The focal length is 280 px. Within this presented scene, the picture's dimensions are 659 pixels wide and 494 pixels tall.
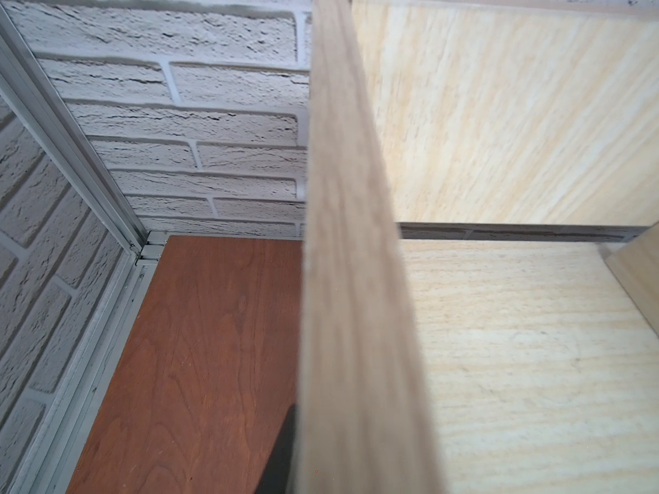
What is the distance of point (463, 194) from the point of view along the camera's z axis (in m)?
0.142

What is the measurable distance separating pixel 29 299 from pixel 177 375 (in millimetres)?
195

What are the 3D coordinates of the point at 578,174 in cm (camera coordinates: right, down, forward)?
(11.9, -3.2, 13.3)

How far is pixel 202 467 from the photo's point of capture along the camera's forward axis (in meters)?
0.305

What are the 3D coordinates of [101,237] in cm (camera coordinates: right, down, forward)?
(-36.4, -1.4, 43.9)

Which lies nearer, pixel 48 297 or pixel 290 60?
pixel 290 60

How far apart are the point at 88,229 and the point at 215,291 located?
0.678 ft

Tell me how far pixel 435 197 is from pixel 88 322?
0.523m

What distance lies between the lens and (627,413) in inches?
4.93

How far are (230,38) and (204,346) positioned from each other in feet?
1.143

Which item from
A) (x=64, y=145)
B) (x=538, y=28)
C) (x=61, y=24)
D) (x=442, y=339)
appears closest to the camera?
(x=538, y=28)

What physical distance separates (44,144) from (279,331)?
0.367m

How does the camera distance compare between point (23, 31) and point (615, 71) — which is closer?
point (615, 71)

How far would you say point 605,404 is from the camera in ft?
0.414

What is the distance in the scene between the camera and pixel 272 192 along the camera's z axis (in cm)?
43.9

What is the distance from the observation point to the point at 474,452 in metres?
0.115

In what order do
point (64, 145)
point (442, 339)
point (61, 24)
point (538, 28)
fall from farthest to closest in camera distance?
1. point (64, 145)
2. point (61, 24)
3. point (442, 339)
4. point (538, 28)

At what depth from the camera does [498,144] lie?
0.122 meters

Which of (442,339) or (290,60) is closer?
(442,339)

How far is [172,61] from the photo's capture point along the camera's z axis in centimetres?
30.0

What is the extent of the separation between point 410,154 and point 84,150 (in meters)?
0.448

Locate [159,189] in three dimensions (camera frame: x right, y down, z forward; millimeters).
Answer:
(-269, -85, 438)

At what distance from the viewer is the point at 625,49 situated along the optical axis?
0.322ft
